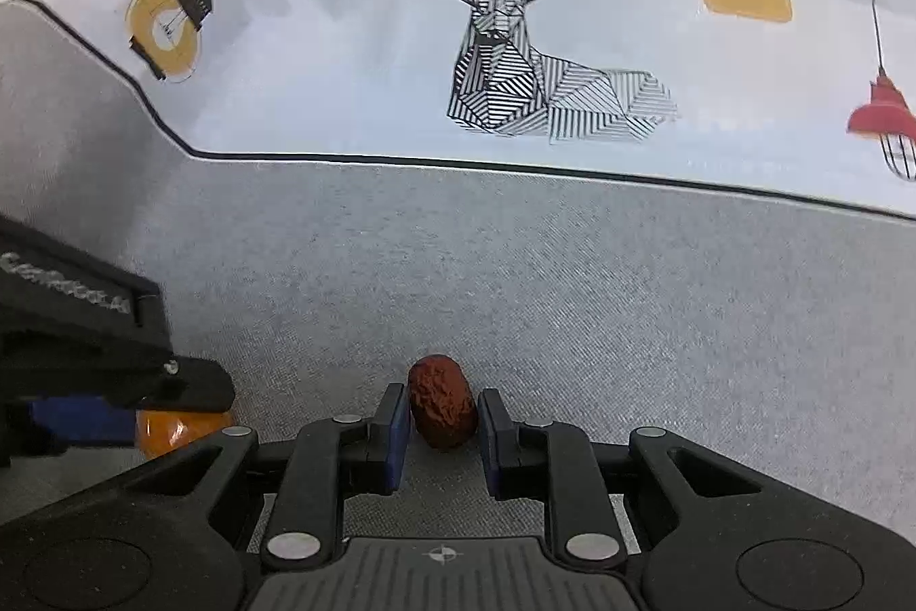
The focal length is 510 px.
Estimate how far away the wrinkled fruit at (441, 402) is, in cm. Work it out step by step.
Physical size ≈ 2.8 cm
Opposite edges: (430, 355), (453, 449)
Size in the image = √((453 - 430)² + (449 - 355)²) = 97 px
Depth = focal length × physical size / size in the image = 510 × 2.8 / 97 = 14.7 cm
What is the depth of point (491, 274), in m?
0.204
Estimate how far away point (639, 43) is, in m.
0.252
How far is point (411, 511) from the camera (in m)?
0.154
